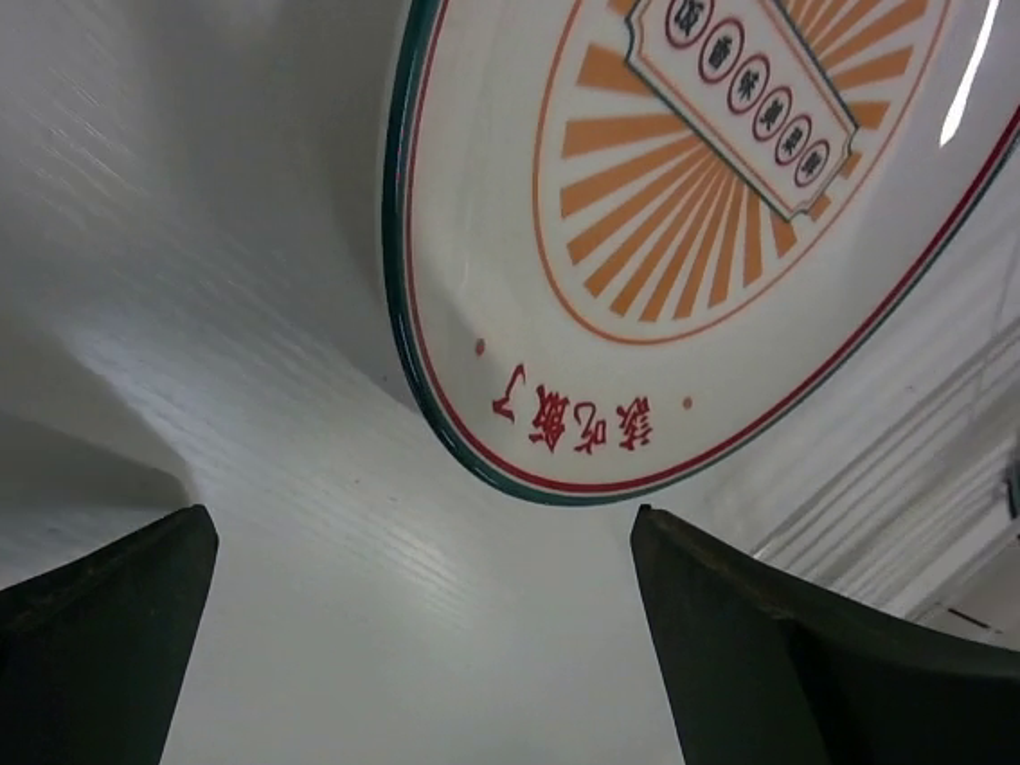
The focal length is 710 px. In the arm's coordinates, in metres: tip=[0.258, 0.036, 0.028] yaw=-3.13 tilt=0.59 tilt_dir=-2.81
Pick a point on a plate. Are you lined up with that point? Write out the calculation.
Plate: at (657, 207)
Where the gripper would land: (362, 452)
Error right in the image ≈ 0.078 m
Error up in the image ≈ 0.045 m
Image right, in the arm's axes = (cos(yaw), sin(yaw)) = (cos(-3.13), sin(-3.13)) = (-1.000, -0.012)
Image up, in the arm's axes = (-sin(yaw), cos(yaw)) = (0.012, -1.000)
Move = error right · image right + error up · image up = 0.078 · (-1.000, -0.012) + 0.045 · (0.012, -1.000) = (-0.077, -0.046) m
Goal = tip + move = (0.258, 0.036) + (-0.077, -0.046) = (0.181, -0.010) m
Distance to move = √((-0.077)² + (-0.046)²) = 0.090 m
Lined up (within 0.02 m)? 0.090 ≥ 0.02, so no
